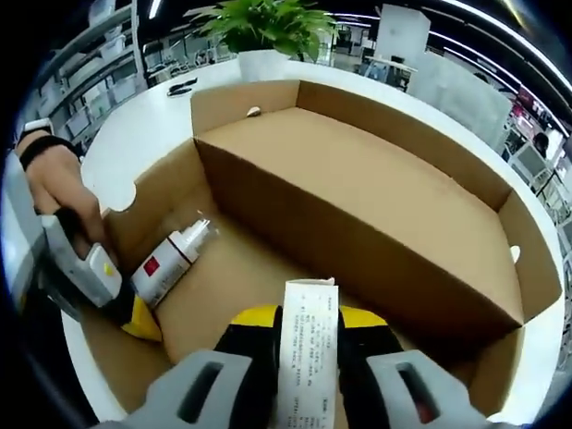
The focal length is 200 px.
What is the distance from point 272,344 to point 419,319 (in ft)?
0.368

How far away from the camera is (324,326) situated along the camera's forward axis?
0.081 m

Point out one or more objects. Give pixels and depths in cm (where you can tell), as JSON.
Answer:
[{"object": "small spray bottle", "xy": [170, 259], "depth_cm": 14.3}, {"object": "potted plant", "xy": [258, 27]}, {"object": "white carton", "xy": [309, 364], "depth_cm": 6.8}, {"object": "brown shoe box", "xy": [359, 226], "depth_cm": 9.0}]

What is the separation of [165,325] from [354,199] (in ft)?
0.601

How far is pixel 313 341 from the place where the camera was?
2.99 inches

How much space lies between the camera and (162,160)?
0.413 feet

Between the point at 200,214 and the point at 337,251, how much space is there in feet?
0.443

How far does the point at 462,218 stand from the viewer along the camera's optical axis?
0.335 feet

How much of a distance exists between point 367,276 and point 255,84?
0.199 m

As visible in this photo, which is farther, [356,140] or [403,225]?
[356,140]

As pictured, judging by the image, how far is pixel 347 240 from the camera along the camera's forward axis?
0.340 feet

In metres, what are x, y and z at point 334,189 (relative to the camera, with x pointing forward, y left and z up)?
(0.103, -0.026, 0.014)

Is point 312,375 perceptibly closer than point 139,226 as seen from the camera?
Yes

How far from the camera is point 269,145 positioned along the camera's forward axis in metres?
0.135

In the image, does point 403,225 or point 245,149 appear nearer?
point 403,225

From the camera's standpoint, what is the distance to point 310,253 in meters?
0.142

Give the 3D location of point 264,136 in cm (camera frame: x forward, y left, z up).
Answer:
(14.7, 1.8, 6.3)

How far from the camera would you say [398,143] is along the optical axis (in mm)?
179
